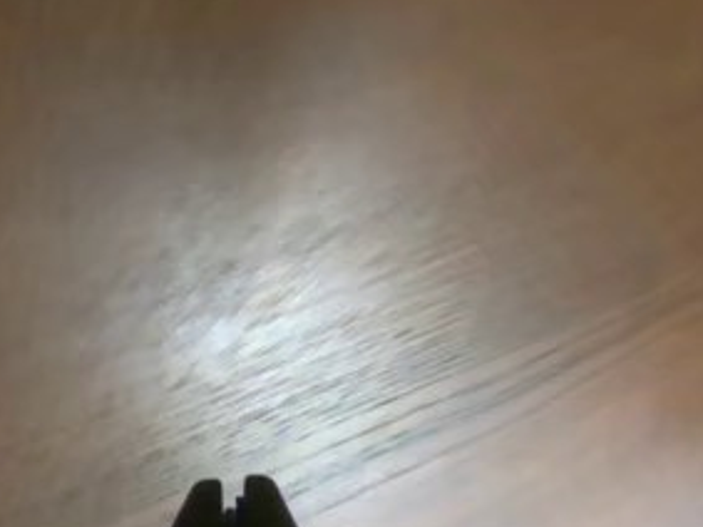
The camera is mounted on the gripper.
| point x=540, y=488 depth (from camera) (cm) | 28.4 |
| farther from lens, point x=460, y=50 or point x=120, y=346 | point x=460, y=50 |
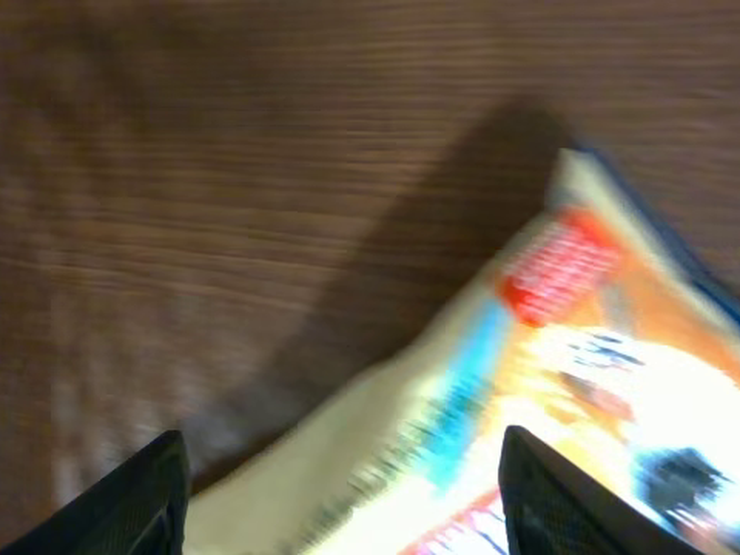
| point x=458, y=420 depth (from camera) (cm) | 13.2 |
